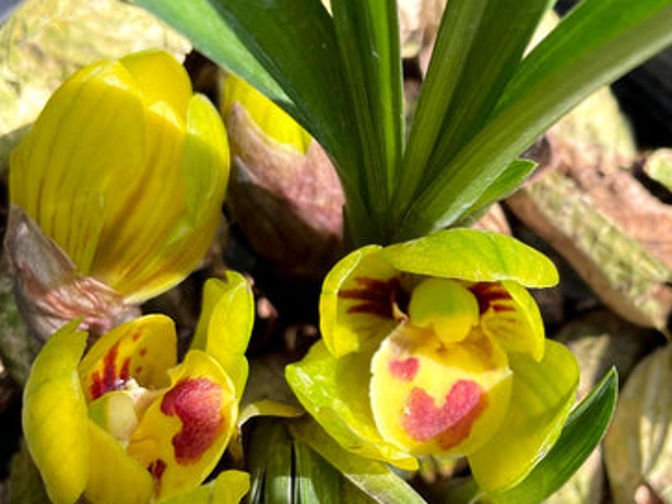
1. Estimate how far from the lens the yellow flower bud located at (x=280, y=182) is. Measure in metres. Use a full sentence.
Looking through the camera, the yellow flower bud located at (x=280, y=182) is about 0.281m away.
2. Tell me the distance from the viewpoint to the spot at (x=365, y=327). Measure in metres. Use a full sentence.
The camera's distance to the spot at (x=365, y=327) comes out to 0.264m.
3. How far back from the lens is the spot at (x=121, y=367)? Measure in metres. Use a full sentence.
The image puts the spot at (x=121, y=367) at a depth of 0.262m.
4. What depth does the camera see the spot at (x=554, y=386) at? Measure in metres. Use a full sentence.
The camera is separated from the spot at (x=554, y=386) by 0.262m.
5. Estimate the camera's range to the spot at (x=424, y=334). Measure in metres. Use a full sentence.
Seen from the camera, the spot at (x=424, y=334) lies at a depth of 0.260m.
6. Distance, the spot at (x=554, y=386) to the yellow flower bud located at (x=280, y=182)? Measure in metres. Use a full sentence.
Between the spot at (x=554, y=386) and the yellow flower bud located at (x=280, y=182), the distance is 0.054m.
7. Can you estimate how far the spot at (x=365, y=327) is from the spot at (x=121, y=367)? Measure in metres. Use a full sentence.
The 3D distance between the spot at (x=121, y=367) and the spot at (x=365, y=327) comes to 0.034m.
